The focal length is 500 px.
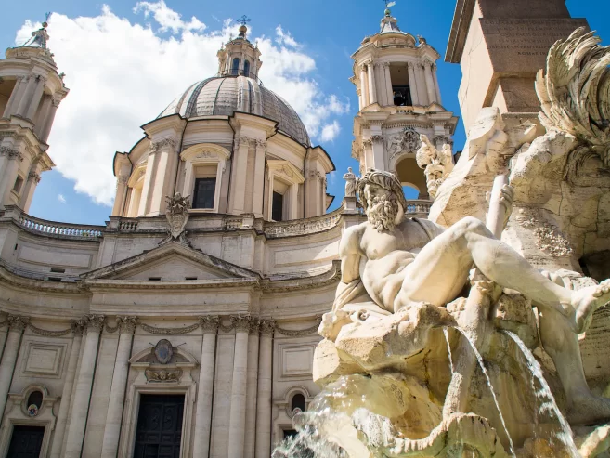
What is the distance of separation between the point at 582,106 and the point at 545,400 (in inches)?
104

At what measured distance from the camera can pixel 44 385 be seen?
59.7 ft

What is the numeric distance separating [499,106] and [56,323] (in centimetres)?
1894

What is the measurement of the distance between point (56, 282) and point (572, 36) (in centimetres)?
1960

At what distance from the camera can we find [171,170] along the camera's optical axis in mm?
25757

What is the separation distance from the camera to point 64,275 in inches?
800

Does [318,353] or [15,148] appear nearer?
[318,353]

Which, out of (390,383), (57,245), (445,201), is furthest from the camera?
(57,245)

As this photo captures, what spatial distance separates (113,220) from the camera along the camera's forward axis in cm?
2151

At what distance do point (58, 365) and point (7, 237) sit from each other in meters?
5.48

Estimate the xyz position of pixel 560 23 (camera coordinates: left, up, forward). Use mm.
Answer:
(-2890, 2322, 5559)

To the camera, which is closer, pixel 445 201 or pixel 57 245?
pixel 445 201

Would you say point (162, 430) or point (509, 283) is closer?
point (509, 283)

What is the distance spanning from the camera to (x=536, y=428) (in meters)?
2.77

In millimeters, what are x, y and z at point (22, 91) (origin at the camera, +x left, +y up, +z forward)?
(13465, 6559, 24200)

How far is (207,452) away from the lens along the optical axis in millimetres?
16333

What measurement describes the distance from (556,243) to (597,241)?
2.26 ft

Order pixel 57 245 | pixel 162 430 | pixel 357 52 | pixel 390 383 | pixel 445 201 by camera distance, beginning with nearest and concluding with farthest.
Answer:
pixel 390 383
pixel 445 201
pixel 162 430
pixel 57 245
pixel 357 52

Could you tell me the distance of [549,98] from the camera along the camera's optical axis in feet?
14.3

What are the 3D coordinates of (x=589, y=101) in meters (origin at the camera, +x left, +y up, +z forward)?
(-2.46, 1.10, 4.24)

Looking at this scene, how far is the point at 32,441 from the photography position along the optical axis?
690 inches

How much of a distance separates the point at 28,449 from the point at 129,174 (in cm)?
1637

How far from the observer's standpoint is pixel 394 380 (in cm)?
280
